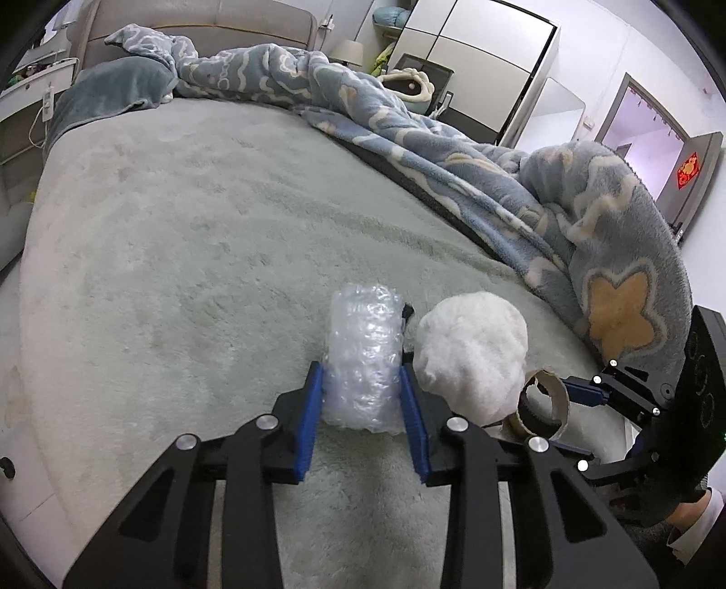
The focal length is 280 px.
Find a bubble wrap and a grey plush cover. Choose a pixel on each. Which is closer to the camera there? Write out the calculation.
Bubble wrap: pixel (361, 381), depth ≈ 10.8 cm
Grey plush cover: pixel (195, 236), depth ≈ 18.0 cm
Compare the depths: 10.8 < 18.0
Closer: bubble wrap
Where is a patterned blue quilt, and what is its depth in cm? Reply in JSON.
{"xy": [568, 215], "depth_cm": 28.8}
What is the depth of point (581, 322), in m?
0.26
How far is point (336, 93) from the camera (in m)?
0.48
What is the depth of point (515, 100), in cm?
133.6
